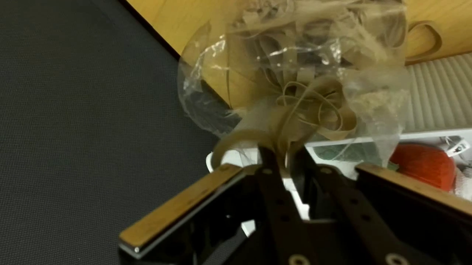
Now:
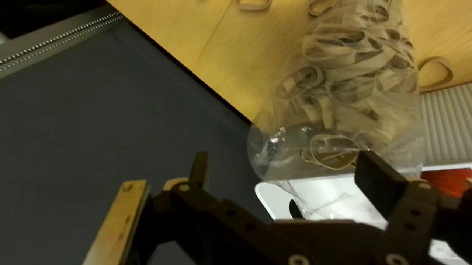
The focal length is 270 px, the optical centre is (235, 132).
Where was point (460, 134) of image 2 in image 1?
[448, 102]
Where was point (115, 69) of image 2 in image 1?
[57, 10]
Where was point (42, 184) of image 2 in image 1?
out of view
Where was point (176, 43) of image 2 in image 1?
out of view
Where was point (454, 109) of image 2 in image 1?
[441, 79]
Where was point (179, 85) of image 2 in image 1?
[137, 42]
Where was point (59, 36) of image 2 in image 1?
out of view
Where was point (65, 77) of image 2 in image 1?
out of view
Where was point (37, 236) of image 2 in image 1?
out of view
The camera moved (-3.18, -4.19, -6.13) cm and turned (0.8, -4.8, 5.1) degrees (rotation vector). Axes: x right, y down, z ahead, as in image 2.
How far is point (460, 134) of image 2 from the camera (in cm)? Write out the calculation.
In image 1: (448, 102)
Lens distortion: small
Corrected for the turn = (448, 102) rotated by (-0.8, 4.8, -5.1) degrees = (483, 83)
Parallax in y = 83 - 134 = -51 px
Pixels from centre = 83 - 132 = -49 px
Depth = (focal length · move down - pixels from centre · move ahead) / parallax = (270 · (-4.19) - (-49) · (-6.13)) / (-51) = (-1131.3 - 300.37) / (-51) = -1431.67 / (-51) = 28.1 cm
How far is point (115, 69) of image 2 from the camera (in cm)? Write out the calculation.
In image 1: (57, 10)
Lens distortion: small
Corrected for the turn = (57, 10) rotated by (-0.8, 4.8, -5.1) degrees = (79, 35)
Parallax in x = 79 - 115 = -36 px
Pixels from centre = 79 - 235 = -156 px
Depth = (focal length · move right - pixels from centre · move ahead) / parallax = (270 · (-3.18) - (-156) · (-6.13)) / (-36) = (-858.6 - 956.28) / (-36) = -1814.88 / (-36) = 50.4 cm
